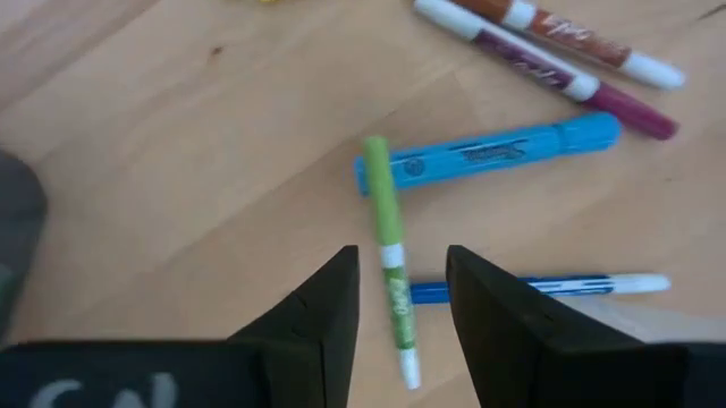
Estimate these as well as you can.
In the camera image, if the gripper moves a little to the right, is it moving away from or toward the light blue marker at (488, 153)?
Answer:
toward
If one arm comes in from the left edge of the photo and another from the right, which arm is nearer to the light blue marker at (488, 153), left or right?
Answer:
right
